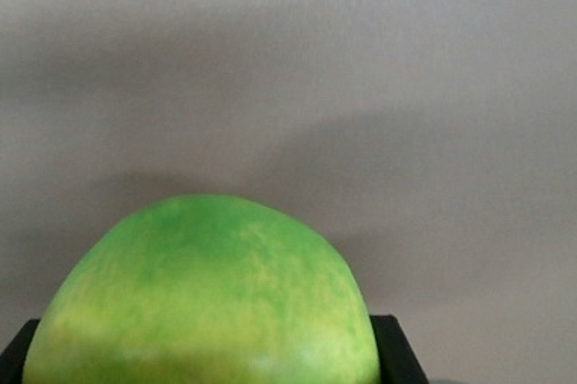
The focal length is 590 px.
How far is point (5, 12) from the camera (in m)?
0.191
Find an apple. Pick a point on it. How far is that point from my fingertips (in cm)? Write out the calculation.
Where the fingertips would meet: at (212, 333), depth ≈ 16.4 cm
Apple: at (202, 351), depth ≈ 11.1 cm
Ahead = object depth − fingertip depth = 11.1 − 16.4 = -5.3 cm
Right of the fingertips ≈ 0.2 cm
Down from the fingertips ≈ -1.6 cm
Straight-line distance = √(ahead² + right² + down²) = √((-5.3)² + 0.2² + (-1.6)²) = 5.5 cm
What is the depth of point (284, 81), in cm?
19.8
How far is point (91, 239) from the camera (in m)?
0.209
